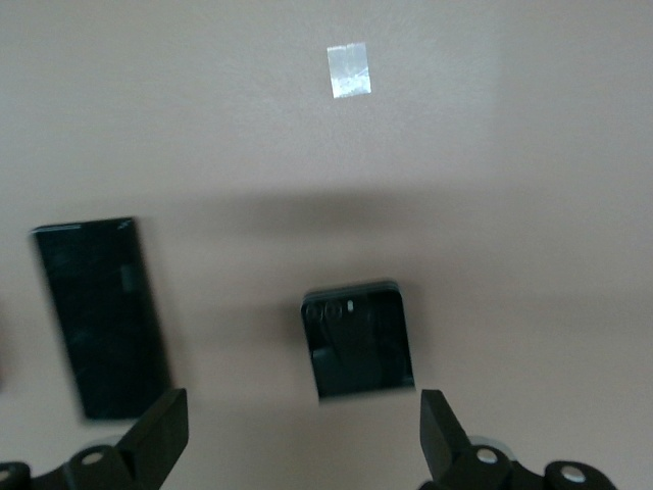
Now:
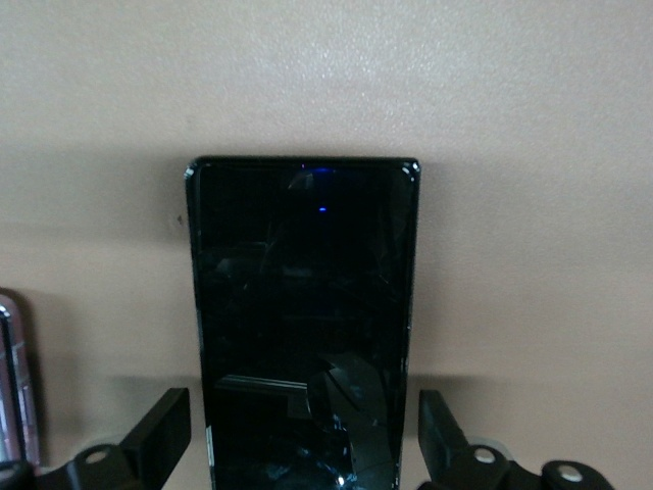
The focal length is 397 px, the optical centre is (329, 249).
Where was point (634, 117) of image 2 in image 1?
[220, 182]
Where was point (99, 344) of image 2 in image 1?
[14, 311]
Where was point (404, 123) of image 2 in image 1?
[122, 195]
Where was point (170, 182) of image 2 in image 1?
[32, 231]
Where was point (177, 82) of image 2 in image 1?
[25, 189]
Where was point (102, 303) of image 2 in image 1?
[13, 290]
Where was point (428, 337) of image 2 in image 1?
[164, 293]
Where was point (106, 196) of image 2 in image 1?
[6, 240]
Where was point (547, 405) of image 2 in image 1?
[235, 325]
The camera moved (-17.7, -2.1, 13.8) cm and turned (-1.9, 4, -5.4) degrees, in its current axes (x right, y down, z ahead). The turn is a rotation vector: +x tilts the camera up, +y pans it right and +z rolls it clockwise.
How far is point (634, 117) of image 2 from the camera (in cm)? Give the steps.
In image 1: (220, 182)
Lens distortion: small
Without the rotation = (220, 182) rotated by (1.9, -4, 5.4) degrees = (196, 155)
Disparity in x = 196 − 634 = -438 px
Pixels from centre = 196 − 329 = -133 px
Depth = (focal length × move right − pixels from centre × move ahead) ÷ disparity = (397 × (-17.7) − (-133) × 13.8) ÷ (-438) = (-7026.9 − (-1835.4)) ÷ (-438) = -5191.5 ÷ (-438) = 11.9 cm
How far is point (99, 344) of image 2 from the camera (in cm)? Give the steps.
In image 1: (14, 311)
Lens distortion: small
Without the rotation = (14, 311) rotated by (1.9, -4, 5.4) degrees = (-37, 268)
Disparity in x = -37 − 99 = -136 px
Pixels from centre = -37 − 329 = -366 px
Depth = (focal length × move right − pixels from centre × move ahead) ÷ disparity = (397 × (-17.7) − (-366) × 13.8) ÷ (-136) = (-7026.9 − (-5050.8)) ÷ (-136) = -1976.1 ÷ (-136) = 14.5 cm
